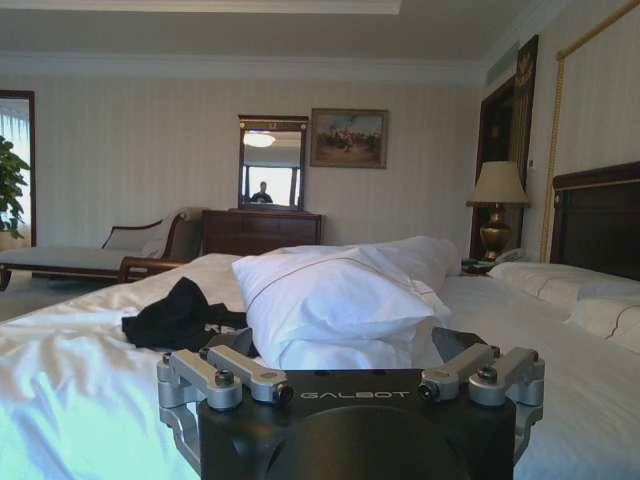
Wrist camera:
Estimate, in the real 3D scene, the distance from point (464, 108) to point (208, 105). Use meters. Somewhere around 2.7 meters.
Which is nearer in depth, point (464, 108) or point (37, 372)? Point (37, 372), by the look of it.
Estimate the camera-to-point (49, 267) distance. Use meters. 3.7 meters, roughly.
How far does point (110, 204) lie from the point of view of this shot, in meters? About 4.3 meters from the camera.
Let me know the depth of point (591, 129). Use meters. Roughly 2.1 meters.
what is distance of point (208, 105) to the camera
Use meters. I'd say 4.2 meters.
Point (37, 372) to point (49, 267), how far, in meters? Roughly 3.6 meters.
